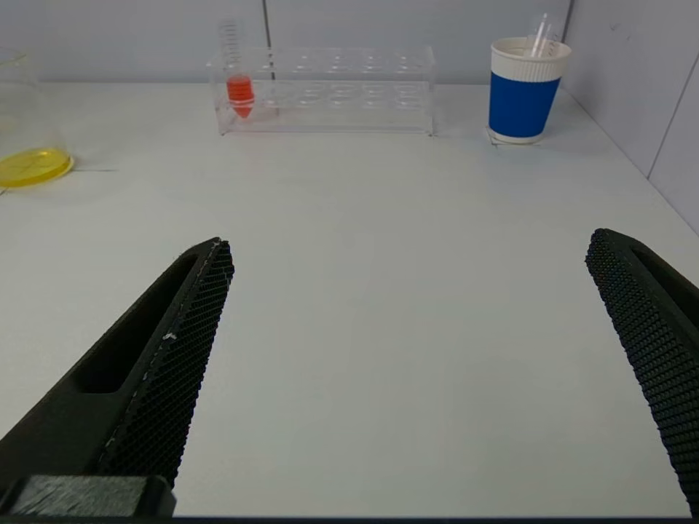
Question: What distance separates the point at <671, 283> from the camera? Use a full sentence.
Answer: The point at <671, 283> lies at roughly 9.4cm from the camera.

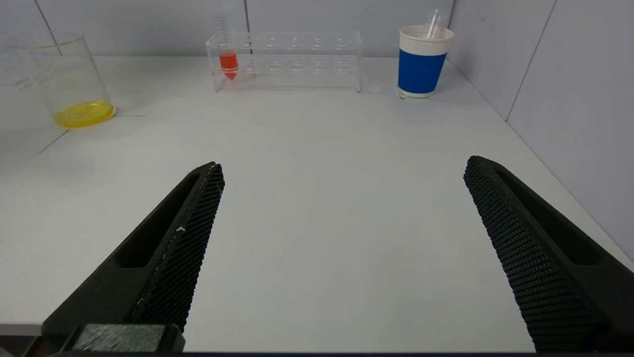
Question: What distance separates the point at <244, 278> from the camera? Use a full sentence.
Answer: The point at <244, 278> lies at roughly 25.0cm from the camera.

